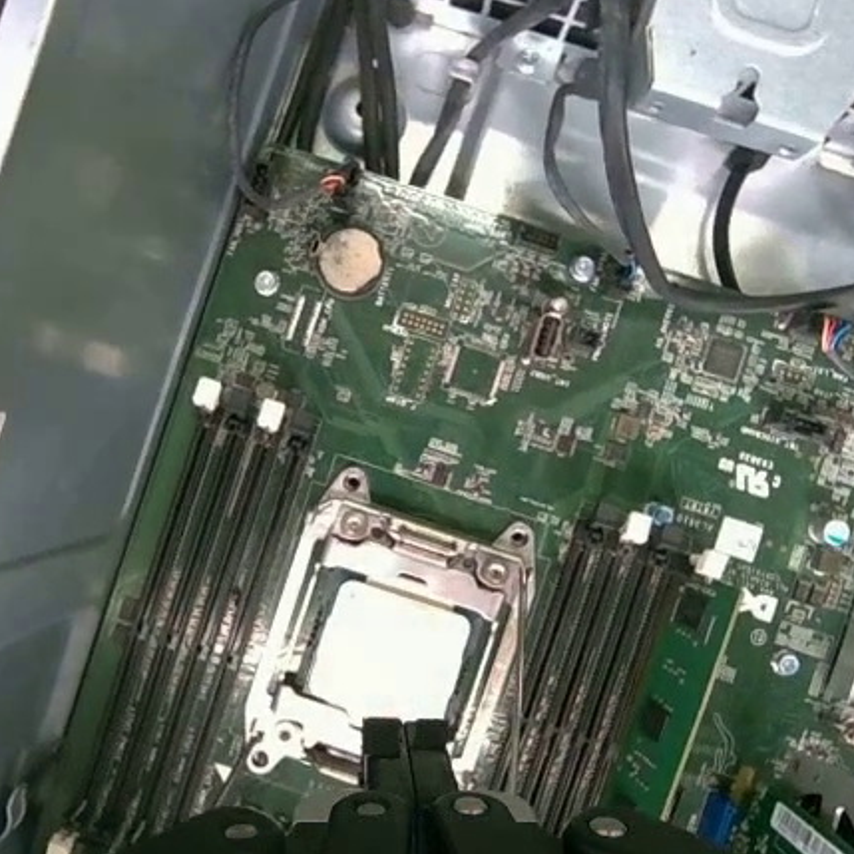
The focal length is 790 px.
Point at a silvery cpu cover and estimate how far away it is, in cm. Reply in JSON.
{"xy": [415, 540], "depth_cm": 24.6}
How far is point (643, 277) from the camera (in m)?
0.250
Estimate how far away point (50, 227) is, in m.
0.143
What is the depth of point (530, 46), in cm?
26.1
